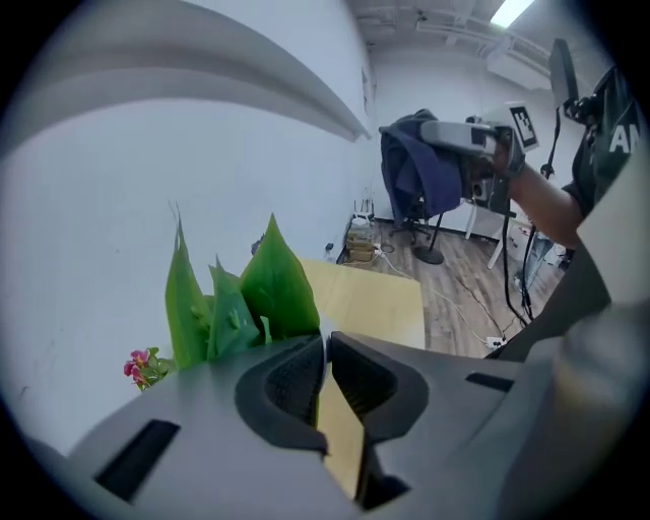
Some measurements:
Between the point at (343, 171) and the point at (391, 164), which is at greater depth?
A. the point at (391, 164)
B. the point at (343, 171)

B

What depth does the camera see the point at (425, 192) at?
A. 23.3 centimeters
B. 34.6 centimeters
C. 15.7 centimeters
D. 51.4 centimeters

C

If you stretched a string from the point at (388, 326) straight to the point at (302, 240), how long would it be?
A. 38.8 centimeters
B. 69.9 centimeters

B

Give the depth of the point at (330, 120) relative to the camera.
A. 49.6 centimeters
B. 91.9 centimeters

B

Now determine: the point at (388, 326) or the point at (251, 176), which is farther from the camera?
A. the point at (388, 326)
B. the point at (251, 176)

B

Estimate how far the point at (425, 192) lies from the point at (251, 176) in the physical scene.
A. 54.6 centimeters
B. 31.2 centimeters

A

distance from camera to the point at (302, 240)?
A. 56.1 centimeters
B. 151.3 centimeters
C. 92.1 centimeters
D. 34.1 centimeters

C

